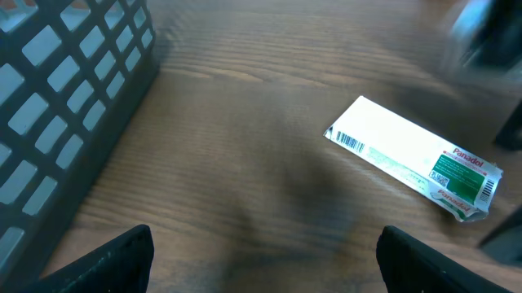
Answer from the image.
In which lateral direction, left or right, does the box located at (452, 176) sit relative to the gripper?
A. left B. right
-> B.
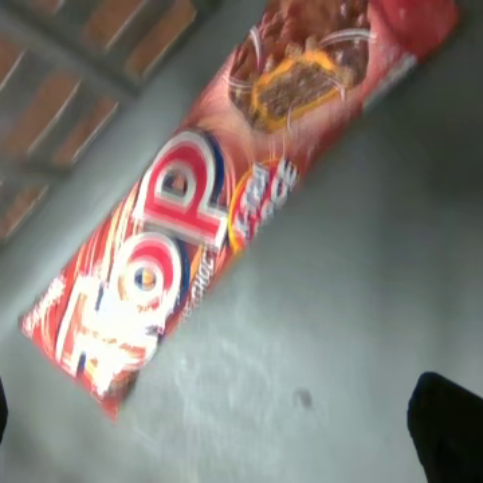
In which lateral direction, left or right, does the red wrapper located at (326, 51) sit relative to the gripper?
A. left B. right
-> B.
